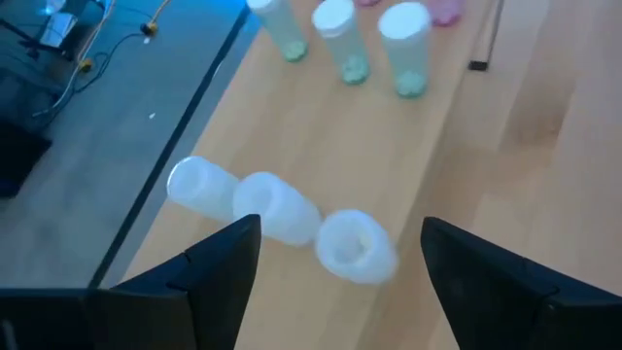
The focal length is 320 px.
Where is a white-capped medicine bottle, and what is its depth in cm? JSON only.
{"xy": [404, 23], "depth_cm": 17.4}
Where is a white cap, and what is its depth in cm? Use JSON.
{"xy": [335, 25], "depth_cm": 19.5}
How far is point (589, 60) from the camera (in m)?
0.332
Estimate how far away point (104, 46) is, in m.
2.363
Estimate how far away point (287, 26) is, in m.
0.250
